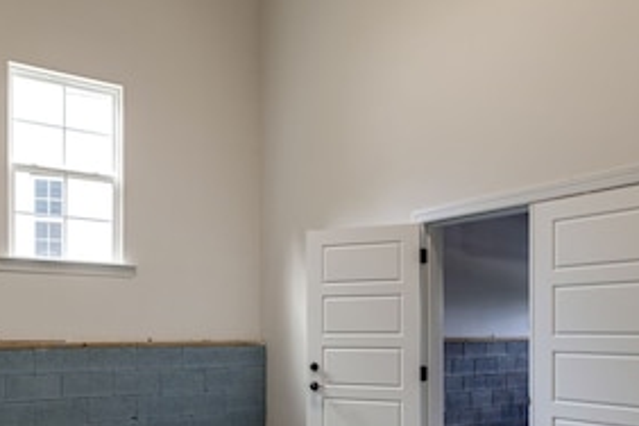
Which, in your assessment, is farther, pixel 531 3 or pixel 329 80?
pixel 329 80

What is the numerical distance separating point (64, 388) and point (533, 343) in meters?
3.33

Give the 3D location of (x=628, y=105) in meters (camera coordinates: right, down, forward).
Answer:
(1.49, -0.49, 3.44)

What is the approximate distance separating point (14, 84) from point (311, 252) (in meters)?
2.60

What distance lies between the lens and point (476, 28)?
4.26 meters

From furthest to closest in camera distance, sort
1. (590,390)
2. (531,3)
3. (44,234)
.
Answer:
1. (44,234)
2. (531,3)
3. (590,390)

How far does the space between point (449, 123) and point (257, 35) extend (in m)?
2.64

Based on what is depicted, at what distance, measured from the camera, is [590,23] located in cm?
366

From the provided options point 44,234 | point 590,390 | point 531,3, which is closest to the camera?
point 590,390

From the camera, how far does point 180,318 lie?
5.40 m

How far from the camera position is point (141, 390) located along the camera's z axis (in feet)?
16.4

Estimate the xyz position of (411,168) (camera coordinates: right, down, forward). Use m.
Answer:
(0.60, -0.26, 4.56)

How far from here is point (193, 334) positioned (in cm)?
544

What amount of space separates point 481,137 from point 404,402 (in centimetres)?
173

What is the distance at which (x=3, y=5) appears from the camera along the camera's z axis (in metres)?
4.95

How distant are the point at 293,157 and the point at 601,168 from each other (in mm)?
2756

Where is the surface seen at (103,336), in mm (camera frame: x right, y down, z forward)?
(-1733, 990, 4970)

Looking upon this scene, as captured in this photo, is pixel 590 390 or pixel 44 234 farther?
pixel 44 234

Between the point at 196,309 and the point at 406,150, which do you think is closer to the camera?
the point at 406,150

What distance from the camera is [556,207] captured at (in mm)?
3651

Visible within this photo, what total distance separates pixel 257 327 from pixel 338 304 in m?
1.52

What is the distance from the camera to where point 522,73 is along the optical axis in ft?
13.0

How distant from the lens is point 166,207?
217 inches
